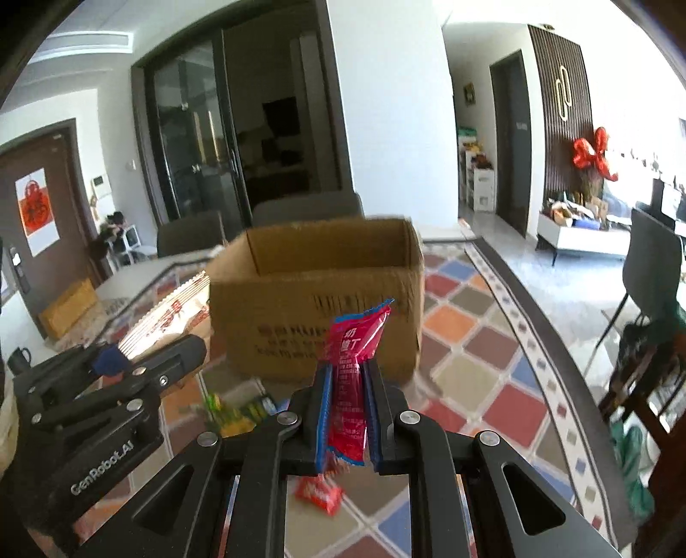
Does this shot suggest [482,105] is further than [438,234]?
Yes

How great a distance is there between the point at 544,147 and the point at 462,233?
2.075 metres

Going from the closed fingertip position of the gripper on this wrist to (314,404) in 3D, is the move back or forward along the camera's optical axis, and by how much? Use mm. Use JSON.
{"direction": "back", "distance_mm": 50}

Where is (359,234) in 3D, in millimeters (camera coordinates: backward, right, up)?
(-339, 16, 81)

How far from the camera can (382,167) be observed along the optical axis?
4.278ft

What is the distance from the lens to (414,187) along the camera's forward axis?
134.8 cm

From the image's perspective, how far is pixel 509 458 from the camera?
50mm

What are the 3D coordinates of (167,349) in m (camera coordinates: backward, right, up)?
(-0.103, -0.085, -0.025)

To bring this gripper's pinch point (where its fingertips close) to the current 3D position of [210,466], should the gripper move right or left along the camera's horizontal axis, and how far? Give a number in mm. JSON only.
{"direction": "left", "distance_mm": 36}

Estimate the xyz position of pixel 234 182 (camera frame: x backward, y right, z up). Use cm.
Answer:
(-151.7, -74.2, 74.9)

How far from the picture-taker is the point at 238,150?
1408 mm

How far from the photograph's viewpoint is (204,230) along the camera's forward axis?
913 millimetres

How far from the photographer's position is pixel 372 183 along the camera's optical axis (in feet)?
4.466

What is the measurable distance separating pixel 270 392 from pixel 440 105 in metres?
1.483

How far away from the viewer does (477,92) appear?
2.564 metres

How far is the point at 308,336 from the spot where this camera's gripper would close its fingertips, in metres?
0.134

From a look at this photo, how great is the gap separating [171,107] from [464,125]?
4.129 metres

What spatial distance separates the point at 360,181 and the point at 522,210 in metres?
2.213

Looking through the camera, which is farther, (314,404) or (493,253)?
(493,253)

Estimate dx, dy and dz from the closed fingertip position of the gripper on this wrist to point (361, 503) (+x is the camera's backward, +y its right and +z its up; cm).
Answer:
(-5.0, 1.1, -14.4)

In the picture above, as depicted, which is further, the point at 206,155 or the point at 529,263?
the point at 529,263

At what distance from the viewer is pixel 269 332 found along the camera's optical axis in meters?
0.262

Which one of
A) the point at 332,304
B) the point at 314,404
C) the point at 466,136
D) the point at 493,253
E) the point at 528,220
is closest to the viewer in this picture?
the point at 314,404

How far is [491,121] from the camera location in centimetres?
249.1

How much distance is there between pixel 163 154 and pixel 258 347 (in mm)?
2038

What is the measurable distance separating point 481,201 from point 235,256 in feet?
11.821

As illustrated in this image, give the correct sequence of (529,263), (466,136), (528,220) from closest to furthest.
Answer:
(529,263), (528,220), (466,136)
